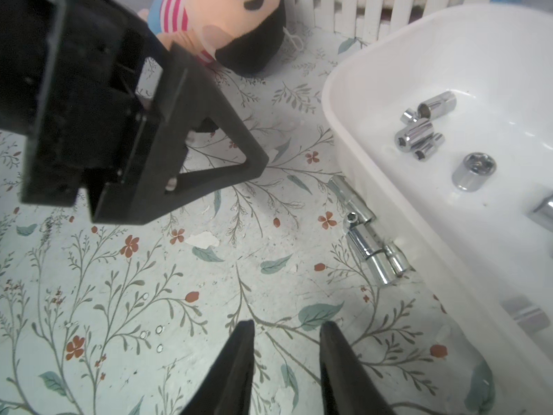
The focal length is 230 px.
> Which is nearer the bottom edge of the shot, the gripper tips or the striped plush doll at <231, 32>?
The gripper tips
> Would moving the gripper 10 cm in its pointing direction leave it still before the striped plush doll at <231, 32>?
Yes
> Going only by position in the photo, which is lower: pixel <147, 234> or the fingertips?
The fingertips
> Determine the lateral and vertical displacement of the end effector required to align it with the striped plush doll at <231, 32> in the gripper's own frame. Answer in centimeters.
5.7 cm to the left; 12.8 cm up
